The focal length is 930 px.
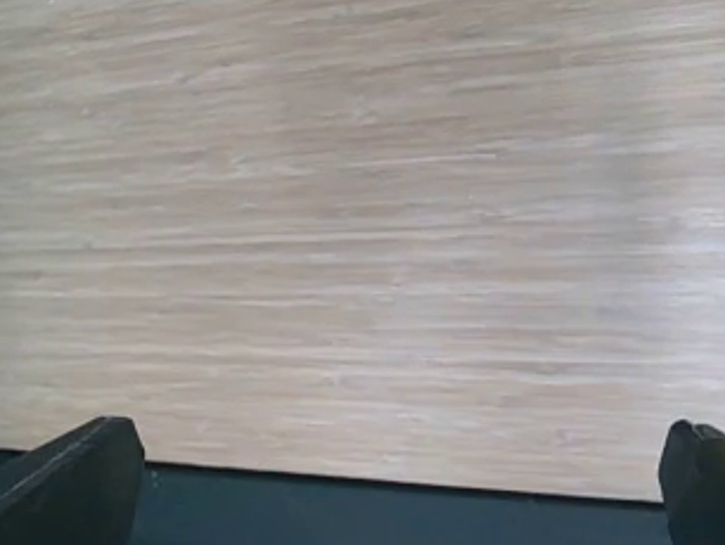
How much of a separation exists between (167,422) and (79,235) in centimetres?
11.9

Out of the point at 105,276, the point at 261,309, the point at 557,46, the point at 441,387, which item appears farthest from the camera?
the point at 105,276

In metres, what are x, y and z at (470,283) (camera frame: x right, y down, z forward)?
(0.052, 0.005, 0.448)

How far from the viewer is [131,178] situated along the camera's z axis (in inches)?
20.56

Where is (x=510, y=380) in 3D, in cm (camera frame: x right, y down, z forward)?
(7.2, 5.3, 44.7)

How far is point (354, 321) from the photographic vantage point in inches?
18.85

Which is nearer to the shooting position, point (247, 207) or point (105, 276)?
point (247, 207)

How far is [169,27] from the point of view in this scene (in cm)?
49.4

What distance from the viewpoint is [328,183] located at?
1.545ft

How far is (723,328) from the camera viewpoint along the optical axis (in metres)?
0.399

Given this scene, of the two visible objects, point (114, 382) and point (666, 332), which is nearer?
point (666, 332)

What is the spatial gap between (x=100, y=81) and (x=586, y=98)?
266 mm

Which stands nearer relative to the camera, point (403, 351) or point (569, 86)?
point (569, 86)

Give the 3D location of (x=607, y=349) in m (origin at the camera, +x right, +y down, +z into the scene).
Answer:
(0.114, 0.036, 0.424)

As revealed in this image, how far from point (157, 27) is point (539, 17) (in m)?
0.204

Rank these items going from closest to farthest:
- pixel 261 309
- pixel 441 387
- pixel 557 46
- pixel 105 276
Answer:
1. pixel 557 46
2. pixel 441 387
3. pixel 261 309
4. pixel 105 276

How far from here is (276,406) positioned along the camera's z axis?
1.670 ft

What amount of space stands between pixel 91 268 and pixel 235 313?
0.099 metres

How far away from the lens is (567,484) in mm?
445

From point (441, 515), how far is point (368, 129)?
0.655ft

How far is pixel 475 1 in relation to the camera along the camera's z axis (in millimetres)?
422

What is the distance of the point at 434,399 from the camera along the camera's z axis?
0.467 meters

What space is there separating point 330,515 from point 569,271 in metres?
0.192
